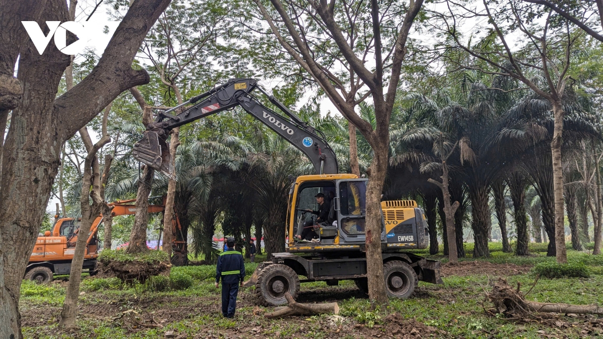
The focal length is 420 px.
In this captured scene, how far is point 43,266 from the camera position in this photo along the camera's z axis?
16.5 meters

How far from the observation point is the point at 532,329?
6480 millimetres

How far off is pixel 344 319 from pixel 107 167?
5.13 m

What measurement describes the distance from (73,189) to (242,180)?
10.7 metres

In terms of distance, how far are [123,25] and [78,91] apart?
41.8 inches

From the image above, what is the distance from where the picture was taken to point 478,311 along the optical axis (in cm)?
779

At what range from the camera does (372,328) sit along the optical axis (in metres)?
6.81

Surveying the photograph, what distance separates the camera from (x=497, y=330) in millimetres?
6504

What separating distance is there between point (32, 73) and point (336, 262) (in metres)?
7.47

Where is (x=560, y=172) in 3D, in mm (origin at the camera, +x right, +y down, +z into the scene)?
(7518, 88, 12281)

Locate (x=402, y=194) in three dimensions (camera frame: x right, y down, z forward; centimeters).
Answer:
(552, 135, 2314)

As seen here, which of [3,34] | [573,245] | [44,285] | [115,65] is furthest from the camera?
[573,245]

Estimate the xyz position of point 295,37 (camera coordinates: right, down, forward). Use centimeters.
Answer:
(-13, -268, 855)

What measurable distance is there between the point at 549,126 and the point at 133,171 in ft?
64.4

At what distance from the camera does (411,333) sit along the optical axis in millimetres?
6371

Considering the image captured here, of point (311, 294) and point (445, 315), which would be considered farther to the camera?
point (311, 294)

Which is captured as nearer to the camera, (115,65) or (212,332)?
(115,65)

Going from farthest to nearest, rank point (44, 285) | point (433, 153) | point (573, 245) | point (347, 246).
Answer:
1. point (573, 245)
2. point (433, 153)
3. point (44, 285)
4. point (347, 246)

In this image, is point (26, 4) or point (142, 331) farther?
point (142, 331)

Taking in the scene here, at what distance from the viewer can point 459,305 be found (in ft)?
28.2

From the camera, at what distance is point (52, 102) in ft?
15.0

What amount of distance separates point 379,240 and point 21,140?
587 cm

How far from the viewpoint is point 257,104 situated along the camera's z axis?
11.4 meters
